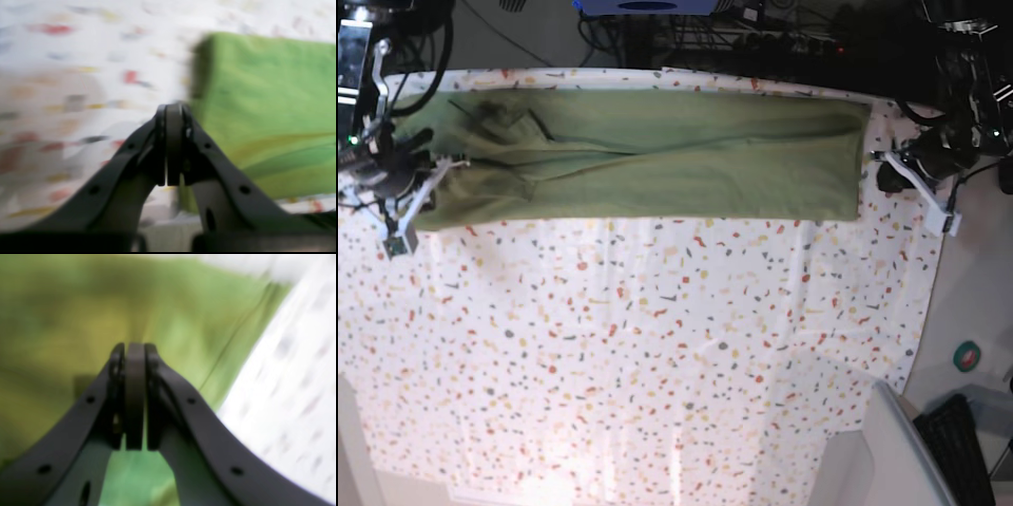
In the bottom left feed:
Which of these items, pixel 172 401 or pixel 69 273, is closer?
pixel 172 401

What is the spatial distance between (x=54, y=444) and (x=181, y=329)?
0.385 ft

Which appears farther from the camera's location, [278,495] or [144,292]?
[144,292]

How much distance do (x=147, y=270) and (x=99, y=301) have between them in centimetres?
3.5

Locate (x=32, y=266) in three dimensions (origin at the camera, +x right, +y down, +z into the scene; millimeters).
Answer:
(-79, -66, 134)

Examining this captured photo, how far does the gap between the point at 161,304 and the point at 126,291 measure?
0.02m

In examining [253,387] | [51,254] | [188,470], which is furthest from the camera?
[253,387]

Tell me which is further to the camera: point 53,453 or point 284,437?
point 284,437

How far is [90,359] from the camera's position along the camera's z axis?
0.494ft

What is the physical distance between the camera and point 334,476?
23.1 cm

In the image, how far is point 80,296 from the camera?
0.14m

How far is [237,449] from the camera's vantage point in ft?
0.22

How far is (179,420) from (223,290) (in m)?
0.12

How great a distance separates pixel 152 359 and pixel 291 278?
0.13 m

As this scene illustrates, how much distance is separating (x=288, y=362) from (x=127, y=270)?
0.444 feet

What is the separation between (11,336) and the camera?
0.459ft

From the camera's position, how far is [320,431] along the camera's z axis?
0.22m

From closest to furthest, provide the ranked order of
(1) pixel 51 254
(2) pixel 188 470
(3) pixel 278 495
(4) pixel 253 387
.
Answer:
(3) pixel 278 495 → (2) pixel 188 470 → (1) pixel 51 254 → (4) pixel 253 387

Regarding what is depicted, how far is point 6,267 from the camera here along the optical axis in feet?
0.43

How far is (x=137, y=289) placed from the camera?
0.15 m

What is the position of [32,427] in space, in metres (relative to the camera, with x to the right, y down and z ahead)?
(-0.088, 0.031, 0.149)

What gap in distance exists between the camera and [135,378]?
0.302 ft

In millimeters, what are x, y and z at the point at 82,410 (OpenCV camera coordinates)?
(-28, 10, 76)
